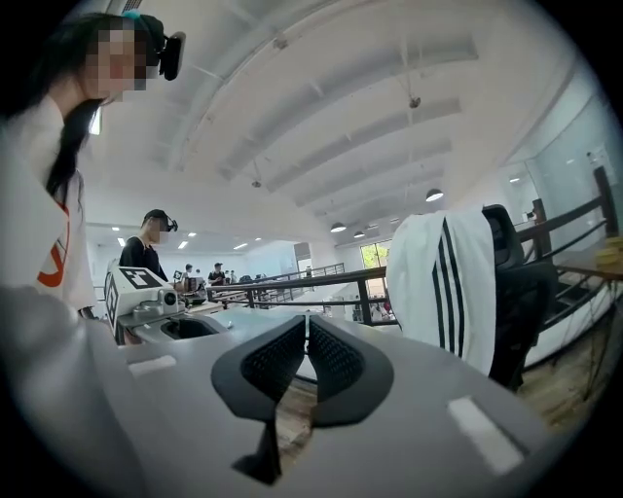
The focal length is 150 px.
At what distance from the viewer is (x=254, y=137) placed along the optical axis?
8.215ft

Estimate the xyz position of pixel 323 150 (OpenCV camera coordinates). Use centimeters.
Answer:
(48.7, -237.2, 321.5)

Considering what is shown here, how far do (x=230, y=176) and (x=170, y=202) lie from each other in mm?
1655

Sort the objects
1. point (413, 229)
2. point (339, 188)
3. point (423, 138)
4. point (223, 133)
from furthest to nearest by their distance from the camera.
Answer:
1. point (339, 188)
2. point (423, 138)
3. point (223, 133)
4. point (413, 229)

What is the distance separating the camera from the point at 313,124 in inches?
95.26

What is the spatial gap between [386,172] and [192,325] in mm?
5568

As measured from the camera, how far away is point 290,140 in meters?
2.778

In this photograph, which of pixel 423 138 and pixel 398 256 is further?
pixel 423 138

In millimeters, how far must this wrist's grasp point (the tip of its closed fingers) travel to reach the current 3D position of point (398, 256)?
315

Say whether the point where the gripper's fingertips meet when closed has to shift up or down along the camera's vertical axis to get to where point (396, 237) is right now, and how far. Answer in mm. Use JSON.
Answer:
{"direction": "up", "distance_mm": 74}

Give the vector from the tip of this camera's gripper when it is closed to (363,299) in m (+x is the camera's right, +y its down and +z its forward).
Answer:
(0.461, 0.353, 0.924)

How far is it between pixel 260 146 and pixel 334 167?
2.211 m

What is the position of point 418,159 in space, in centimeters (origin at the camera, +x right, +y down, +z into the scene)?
(359.1, -274.2, 349.5)

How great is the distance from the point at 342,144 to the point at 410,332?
12.847 ft

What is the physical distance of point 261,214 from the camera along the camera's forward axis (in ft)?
15.129

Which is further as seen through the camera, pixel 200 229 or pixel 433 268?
pixel 200 229

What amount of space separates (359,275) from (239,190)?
4.219m

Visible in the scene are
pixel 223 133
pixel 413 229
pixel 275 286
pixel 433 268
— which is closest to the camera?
pixel 433 268

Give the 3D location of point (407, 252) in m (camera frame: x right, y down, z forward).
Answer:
(0.239, 0.015, 0.296)

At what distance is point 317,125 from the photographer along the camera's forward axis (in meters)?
2.477

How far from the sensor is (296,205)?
5.796m

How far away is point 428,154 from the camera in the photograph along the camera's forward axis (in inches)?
126.51

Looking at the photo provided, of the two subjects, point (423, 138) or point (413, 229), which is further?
point (423, 138)

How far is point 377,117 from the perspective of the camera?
224.9cm

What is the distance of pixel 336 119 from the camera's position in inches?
91.62

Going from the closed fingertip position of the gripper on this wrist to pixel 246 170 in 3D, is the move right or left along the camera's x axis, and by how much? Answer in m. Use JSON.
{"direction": "left", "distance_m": 1.487}

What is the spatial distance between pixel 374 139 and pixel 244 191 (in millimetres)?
3848
